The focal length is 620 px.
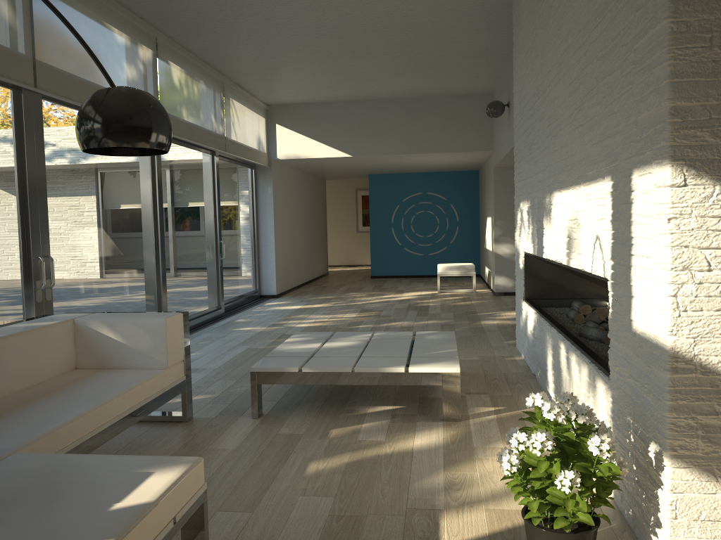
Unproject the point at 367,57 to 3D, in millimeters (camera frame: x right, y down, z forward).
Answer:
(85, -2350, 7159)

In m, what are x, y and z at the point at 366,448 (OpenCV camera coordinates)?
(0.03, 0.94, 3.14)

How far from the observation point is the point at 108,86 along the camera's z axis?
508 cm

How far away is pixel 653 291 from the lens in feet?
6.51

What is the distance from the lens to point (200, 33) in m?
6.13

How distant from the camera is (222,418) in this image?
371 cm

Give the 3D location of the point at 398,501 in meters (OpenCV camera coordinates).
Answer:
(0.16, 0.97, 2.53)

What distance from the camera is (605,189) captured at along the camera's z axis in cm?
253

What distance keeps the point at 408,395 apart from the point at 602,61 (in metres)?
2.40

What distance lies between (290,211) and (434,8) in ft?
19.4

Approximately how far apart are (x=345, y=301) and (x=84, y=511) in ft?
25.2

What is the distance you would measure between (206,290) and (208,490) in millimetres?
5077

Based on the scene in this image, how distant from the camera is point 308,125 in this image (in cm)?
974

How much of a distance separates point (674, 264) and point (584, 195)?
3.63 ft

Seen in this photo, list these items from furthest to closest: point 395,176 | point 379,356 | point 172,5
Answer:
point 395,176, point 172,5, point 379,356

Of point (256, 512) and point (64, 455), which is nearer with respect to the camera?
point (64, 455)

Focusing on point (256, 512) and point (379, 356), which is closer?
point (256, 512)

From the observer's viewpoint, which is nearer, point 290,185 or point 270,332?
point 270,332

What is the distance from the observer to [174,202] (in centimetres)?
671

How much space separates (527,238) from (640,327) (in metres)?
2.71

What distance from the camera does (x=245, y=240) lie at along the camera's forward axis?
30.9ft

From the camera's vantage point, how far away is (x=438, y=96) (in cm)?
946

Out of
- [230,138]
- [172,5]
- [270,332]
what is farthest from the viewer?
[230,138]
